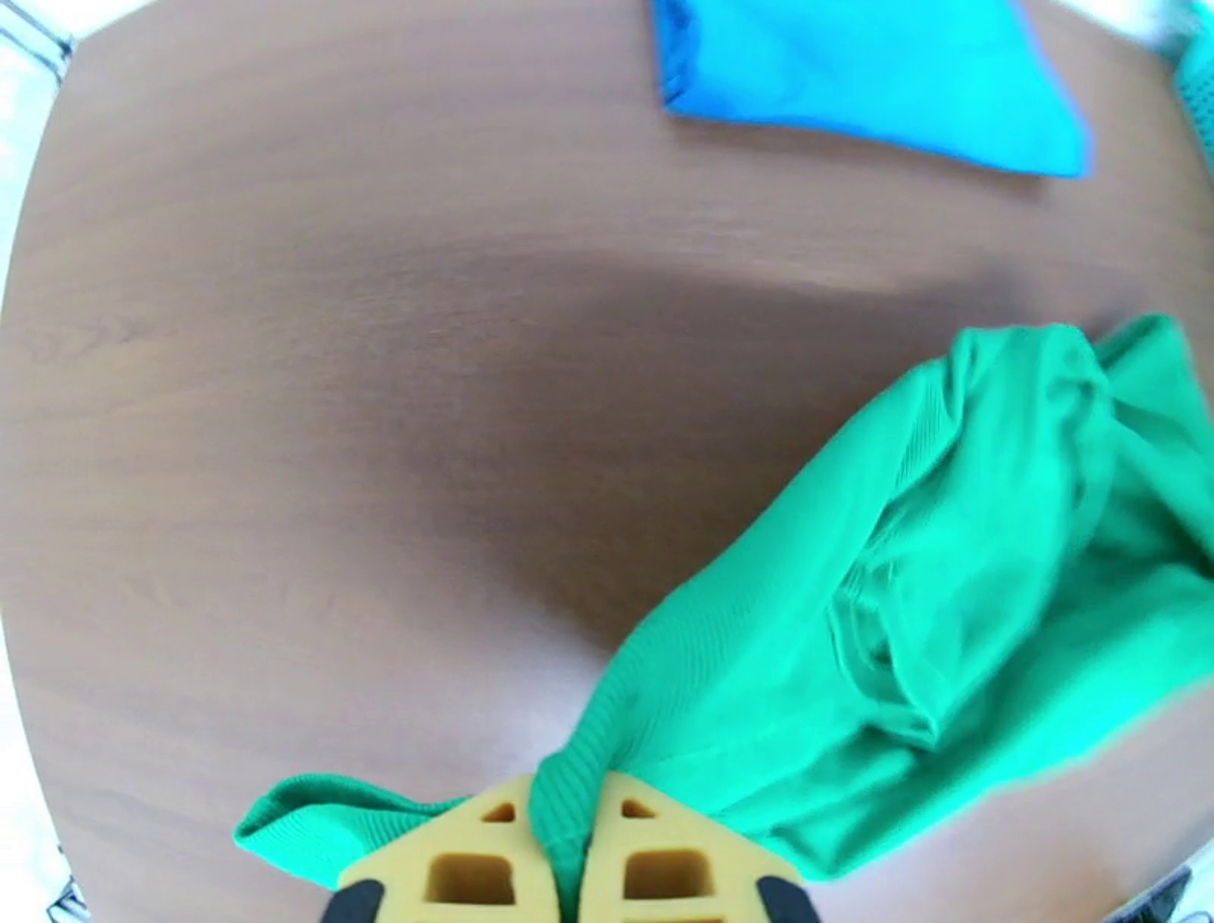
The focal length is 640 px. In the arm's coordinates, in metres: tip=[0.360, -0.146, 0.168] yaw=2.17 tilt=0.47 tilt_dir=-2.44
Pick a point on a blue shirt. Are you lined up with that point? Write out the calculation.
Blue shirt: at (874, 76)
Going straight down, the gripper lands at: (605, 596)
Offset right in the picture: about 0.121 m
Offset up in the picture: about 0.227 m
Picture right, in the arm's axes = (cos(yaw), sin(yaw)) = (cos(2.17), sin(2.17)) = (-0.564, 0.826)
Picture up, in the arm's axes = (-sin(yaw), cos(yaw)) = (-0.826, -0.564)
Move = offset right * picture right + offset up * picture up = 0.121 * (-0.564, 0.826) + 0.227 * (-0.826, -0.564) = (-0.256, -0.028) m
New position = tip + move = (0.360, -0.146) + (-0.256, -0.028) = (0.104, -0.174) m
Distance to move = sqrt((-0.256)^2 + (-0.028)^2) = 0.258 m
Lined up (within 0.02 m)? 0.258 >= 0.02, so no
